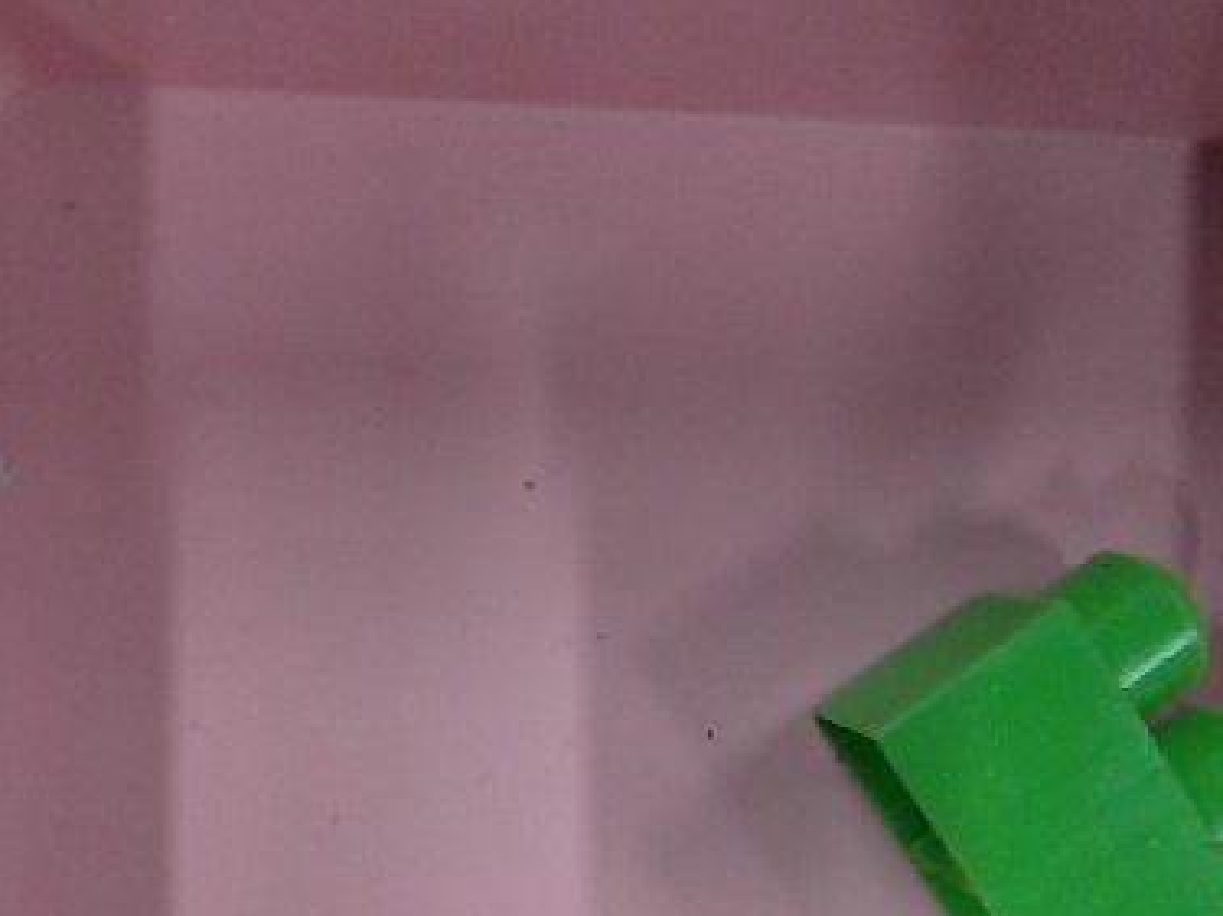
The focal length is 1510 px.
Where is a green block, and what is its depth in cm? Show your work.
Location: (1077, 832)
Edge pixels: (928, 882), (1189, 708)
Apparent span = sqrt((1189 - 928)^2 + (882 - 708)^2) = 314 px
True span ≈ 5.5 cm
Depth = focal length * true span / apparent span = 1510 * 5.5 / 314 = 26.4 cm
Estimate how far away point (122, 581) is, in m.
0.26
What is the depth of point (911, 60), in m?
0.23
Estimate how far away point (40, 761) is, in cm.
26.5
